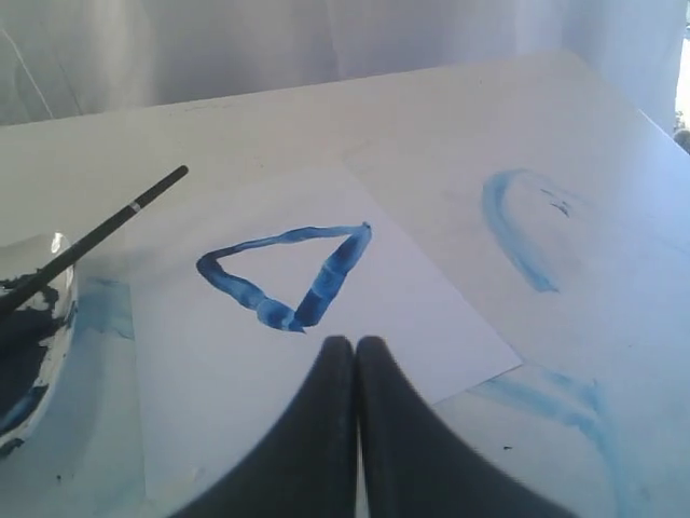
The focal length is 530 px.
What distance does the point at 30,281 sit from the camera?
1.284 feet

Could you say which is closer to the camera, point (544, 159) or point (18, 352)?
point (18, 352)

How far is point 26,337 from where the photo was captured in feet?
1.228

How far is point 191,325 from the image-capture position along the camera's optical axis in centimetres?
36.8

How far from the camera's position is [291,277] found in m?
0.392

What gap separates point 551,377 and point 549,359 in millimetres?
12

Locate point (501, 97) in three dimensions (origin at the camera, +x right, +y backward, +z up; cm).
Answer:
(17.6, -59.3, 15.4)

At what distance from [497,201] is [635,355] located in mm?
171

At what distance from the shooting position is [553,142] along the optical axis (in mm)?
498

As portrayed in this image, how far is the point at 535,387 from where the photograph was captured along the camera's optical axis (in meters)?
0.290

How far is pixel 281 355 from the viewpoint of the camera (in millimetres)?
334

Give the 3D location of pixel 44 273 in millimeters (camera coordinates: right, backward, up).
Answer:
(-218, -392, -27)

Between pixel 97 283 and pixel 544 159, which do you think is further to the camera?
pixel 544 159

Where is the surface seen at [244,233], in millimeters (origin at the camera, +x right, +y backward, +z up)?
(-84, -450, 2)

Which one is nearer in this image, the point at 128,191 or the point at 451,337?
the point at 451,337

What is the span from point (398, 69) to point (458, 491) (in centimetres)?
76.3

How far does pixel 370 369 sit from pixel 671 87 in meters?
0.820

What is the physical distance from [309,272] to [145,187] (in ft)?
0.797

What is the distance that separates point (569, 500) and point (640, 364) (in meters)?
0.093

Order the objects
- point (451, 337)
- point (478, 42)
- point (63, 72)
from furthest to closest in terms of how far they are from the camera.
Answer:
point (63, 72)
point (478, 42)
point (451, 337)

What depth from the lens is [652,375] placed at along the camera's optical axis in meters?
0.287

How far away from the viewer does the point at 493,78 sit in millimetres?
641

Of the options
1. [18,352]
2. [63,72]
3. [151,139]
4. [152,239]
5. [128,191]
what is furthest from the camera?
[63,72]
